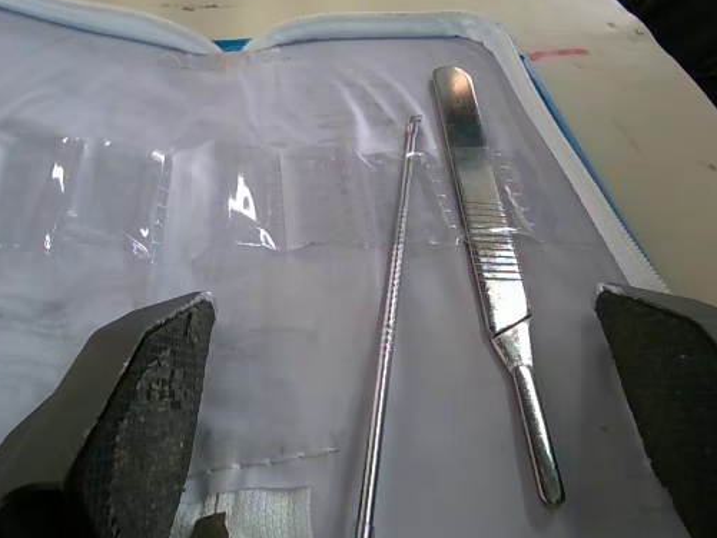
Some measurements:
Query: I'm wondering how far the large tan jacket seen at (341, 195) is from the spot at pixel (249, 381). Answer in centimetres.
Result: not in frame
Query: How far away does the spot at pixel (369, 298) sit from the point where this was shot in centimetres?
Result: about 10.1 centimeters
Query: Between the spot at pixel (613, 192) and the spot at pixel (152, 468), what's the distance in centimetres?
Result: about 11.3 centimeters
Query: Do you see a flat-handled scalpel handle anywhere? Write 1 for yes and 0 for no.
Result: 1
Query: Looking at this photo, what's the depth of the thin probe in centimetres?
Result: about 9.5 centimeters
